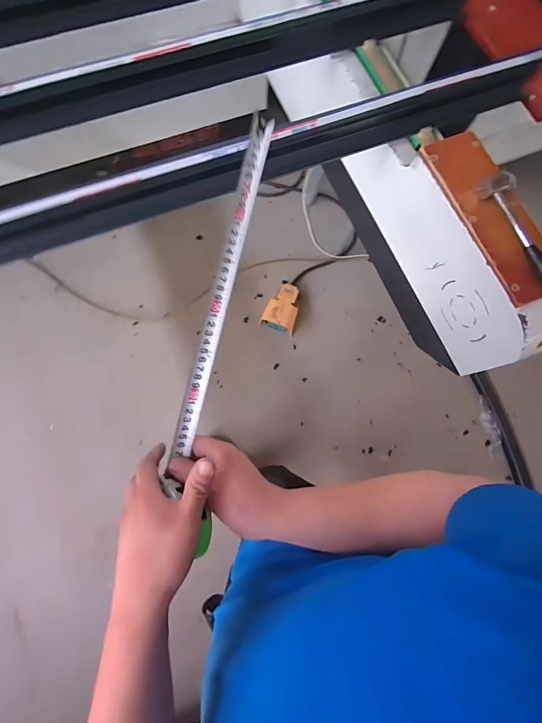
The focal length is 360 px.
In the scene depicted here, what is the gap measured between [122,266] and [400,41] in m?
1.387

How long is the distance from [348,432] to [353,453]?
0.084 m

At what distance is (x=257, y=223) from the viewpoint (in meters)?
1.625

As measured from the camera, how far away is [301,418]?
1.506m

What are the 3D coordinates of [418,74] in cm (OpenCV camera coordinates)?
(54.5, -106.4, 121.4)

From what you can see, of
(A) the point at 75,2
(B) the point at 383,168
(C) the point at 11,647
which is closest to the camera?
(B) the point at 383,168

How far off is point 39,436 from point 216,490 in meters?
1.348

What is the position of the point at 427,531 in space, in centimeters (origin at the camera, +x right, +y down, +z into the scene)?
(15.0, 15.8, 36.5)

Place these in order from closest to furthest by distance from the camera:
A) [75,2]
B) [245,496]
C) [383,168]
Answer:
[245,496]
[383,168]
[75,2]

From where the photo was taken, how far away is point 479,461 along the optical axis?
1.505m

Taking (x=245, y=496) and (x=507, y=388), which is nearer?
(x=245, y=496)

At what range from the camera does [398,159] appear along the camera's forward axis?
2.185 ft

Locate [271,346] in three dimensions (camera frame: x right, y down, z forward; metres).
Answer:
(0.000, -0.080, 1.512)

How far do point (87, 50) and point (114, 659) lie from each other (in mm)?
1538

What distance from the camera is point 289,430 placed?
150.6 cm

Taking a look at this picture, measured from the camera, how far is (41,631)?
1.315m

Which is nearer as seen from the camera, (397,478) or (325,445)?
(397,478)

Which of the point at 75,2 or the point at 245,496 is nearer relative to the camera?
the point at 245,496

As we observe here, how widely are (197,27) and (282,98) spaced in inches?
15.68

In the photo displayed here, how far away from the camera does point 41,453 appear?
1404 millimetres

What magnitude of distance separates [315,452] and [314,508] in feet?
3.679

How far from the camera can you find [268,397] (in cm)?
151.1

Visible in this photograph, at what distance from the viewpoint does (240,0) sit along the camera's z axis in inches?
40.13
